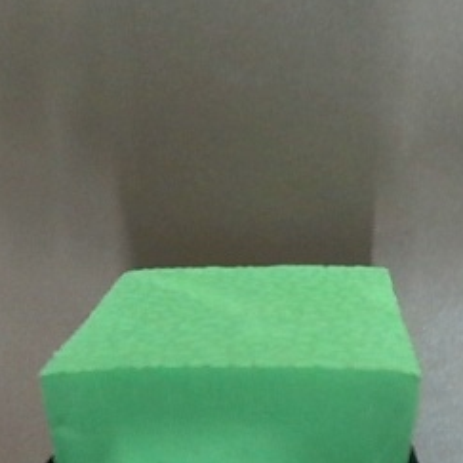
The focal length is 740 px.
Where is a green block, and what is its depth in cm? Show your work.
Position in the image: (233, 404)
Endpoints: (56, 449), (408, 449)
Span in the image = 408 - 56 = 352 px
True span ≈ 5.6 cm
Depth = focal length * true span / span in the image = 740 * 5.6 / 352 = 11.8 cm
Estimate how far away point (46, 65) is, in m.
0.190
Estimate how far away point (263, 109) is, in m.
0.185
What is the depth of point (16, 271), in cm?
20.2
